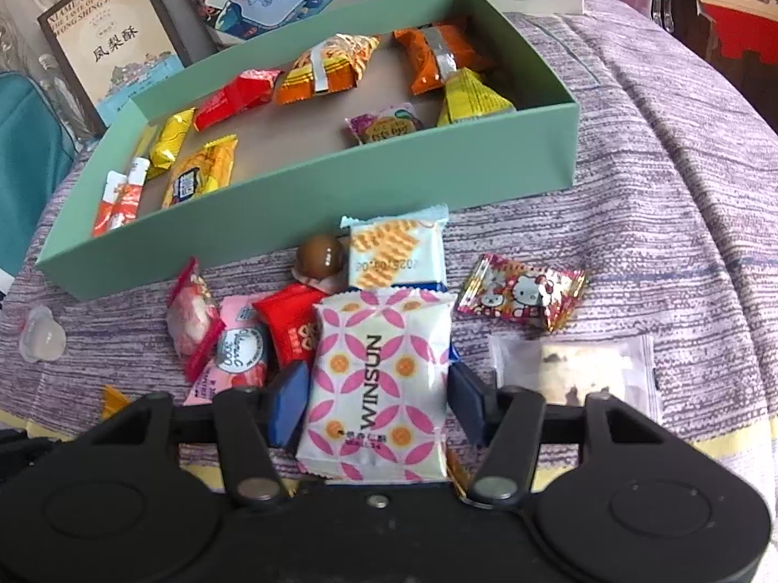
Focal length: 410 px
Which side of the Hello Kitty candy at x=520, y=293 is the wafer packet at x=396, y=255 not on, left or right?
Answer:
right
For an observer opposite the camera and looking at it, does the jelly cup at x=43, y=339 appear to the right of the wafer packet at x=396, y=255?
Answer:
yes
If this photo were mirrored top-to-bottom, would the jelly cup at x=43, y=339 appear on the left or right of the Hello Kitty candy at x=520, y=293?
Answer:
left
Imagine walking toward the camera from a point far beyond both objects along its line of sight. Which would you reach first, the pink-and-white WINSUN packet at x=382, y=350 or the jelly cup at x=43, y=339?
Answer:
the jelly cup
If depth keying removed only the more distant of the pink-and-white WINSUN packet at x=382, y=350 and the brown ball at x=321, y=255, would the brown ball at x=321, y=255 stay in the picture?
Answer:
no
